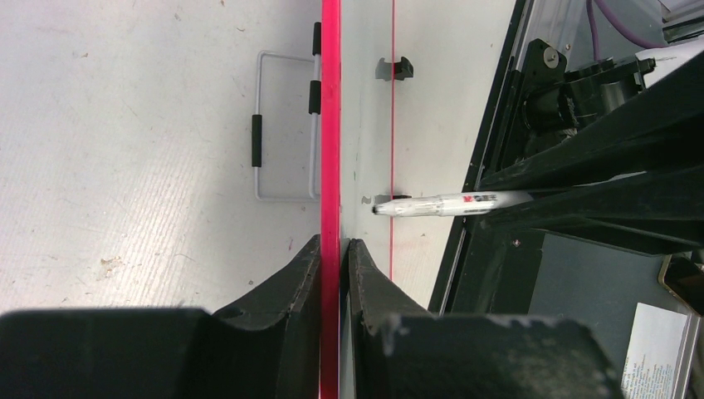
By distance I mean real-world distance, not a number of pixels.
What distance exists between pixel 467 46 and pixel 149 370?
1.683 ft

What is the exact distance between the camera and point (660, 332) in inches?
25.13

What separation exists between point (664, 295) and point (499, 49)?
54.5cm

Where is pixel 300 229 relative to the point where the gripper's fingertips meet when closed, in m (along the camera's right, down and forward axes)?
(-0.048, 0.011, 0.240)

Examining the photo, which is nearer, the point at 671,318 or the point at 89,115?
the point at 89,115

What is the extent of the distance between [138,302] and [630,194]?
1.234 feet

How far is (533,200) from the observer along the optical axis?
148mm

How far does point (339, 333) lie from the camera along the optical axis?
0.11 m

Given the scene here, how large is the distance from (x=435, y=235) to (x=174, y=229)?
298mm

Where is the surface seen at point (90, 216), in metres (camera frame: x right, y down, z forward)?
(-0.232, 0.011, 0.318)

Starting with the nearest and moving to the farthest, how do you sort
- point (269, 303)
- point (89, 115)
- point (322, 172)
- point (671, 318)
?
point (269, 303) < point (322, 172) < point (89, 115) < point (671, 318)

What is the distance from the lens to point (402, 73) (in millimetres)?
411

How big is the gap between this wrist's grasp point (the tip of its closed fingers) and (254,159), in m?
0.24

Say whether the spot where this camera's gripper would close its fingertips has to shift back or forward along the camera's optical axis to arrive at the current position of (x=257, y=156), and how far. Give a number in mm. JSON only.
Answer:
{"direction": "forward", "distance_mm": 218}

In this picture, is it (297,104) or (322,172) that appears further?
(297,104)

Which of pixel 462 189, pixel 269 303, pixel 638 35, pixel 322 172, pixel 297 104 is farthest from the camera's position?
pixel 638 35

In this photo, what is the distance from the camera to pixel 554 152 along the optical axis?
5.62 inches

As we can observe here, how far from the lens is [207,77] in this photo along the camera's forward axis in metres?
0.35

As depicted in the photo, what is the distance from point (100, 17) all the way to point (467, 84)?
404mm

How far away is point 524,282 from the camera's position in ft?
1.68

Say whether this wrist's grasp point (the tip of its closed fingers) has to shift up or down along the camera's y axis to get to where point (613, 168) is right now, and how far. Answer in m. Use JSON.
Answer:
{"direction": "up", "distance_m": 0.031}

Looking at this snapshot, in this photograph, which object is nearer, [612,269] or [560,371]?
[560,371]

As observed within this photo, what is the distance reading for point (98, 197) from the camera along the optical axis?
0.32 m

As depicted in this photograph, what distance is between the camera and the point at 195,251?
351 millimetres

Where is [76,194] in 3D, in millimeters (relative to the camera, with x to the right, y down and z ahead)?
(-241, -9, 313)

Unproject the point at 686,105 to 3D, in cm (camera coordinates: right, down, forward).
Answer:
(10.6, -3.1, 11.2)

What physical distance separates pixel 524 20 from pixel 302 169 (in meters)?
0.38
